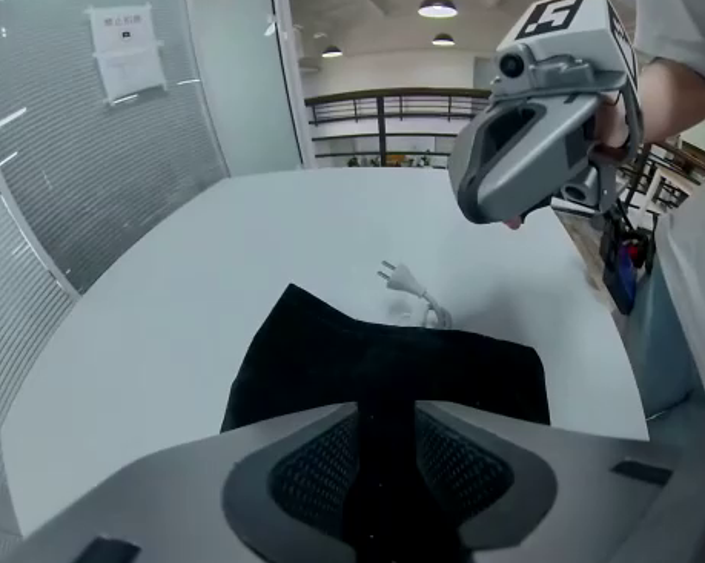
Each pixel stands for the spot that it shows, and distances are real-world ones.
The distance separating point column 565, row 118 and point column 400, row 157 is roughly 2.18 m.
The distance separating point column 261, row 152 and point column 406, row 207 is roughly 1.56 m.
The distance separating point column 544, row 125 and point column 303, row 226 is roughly 0.36 m.
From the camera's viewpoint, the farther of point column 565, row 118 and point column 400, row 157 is point column 400, row 157.
